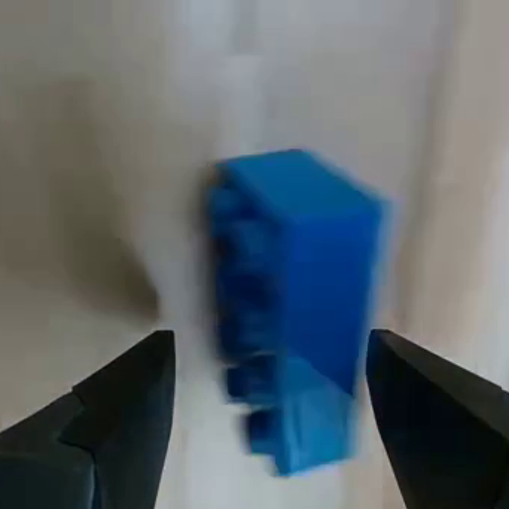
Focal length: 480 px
Sanity check: how long is the blue block really? [centimeters]
Somewhere around 6.4 cm.

